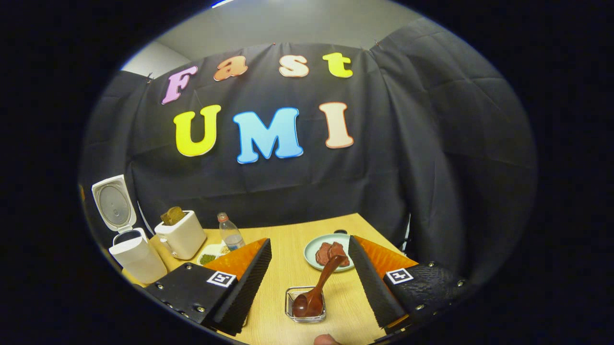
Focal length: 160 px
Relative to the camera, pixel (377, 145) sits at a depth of 81.1 centimetres.
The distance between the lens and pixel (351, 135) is 82.4 centimetres.
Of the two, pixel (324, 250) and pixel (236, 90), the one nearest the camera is pixel (324, 250).
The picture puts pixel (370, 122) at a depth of 82.2 centimetres.
